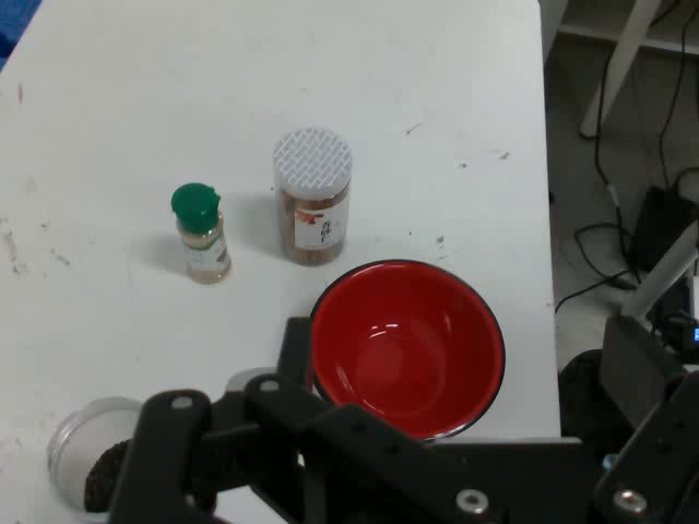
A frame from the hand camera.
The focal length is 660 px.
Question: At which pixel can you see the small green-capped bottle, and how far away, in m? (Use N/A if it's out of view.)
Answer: (201, 231), 0.52 m

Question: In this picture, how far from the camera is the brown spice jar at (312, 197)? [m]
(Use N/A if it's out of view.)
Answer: 0.52

